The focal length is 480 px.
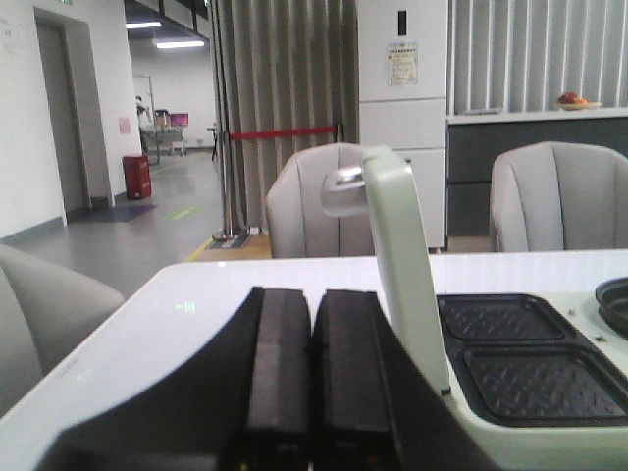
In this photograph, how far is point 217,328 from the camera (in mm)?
661

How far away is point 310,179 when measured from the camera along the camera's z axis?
1629 millimetres

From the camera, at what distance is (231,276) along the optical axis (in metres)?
0.86

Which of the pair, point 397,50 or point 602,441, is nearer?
point 602,441

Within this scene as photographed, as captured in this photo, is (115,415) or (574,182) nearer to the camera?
(115,415)

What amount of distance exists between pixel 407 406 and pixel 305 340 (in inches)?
1.02

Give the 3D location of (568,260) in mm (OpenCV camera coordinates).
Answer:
(451, 83, 862)

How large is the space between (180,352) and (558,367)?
418 millimetres

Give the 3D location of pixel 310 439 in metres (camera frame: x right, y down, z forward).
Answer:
(-0.001, 0.034, 0.072)

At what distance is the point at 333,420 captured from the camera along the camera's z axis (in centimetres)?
7.3

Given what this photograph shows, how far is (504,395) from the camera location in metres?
0.39

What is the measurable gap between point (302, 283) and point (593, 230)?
3.086ft

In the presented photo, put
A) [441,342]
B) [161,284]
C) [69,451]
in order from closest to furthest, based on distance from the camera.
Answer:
[69,451]
[441,342]
[161,284]

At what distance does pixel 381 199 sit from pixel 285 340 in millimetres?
240

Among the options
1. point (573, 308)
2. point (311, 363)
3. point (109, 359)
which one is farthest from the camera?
point (109, 359)

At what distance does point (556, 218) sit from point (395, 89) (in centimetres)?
202.0

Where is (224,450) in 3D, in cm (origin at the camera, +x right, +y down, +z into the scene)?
(-1.2, 3.2, 6.5)

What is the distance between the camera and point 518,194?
1327 millimetres

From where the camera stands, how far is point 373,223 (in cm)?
35.1

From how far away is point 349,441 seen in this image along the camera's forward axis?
0.07 metres

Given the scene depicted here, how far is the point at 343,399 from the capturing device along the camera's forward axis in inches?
3.04

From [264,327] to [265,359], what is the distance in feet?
0.03

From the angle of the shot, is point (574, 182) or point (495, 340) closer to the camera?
point (495, 340)
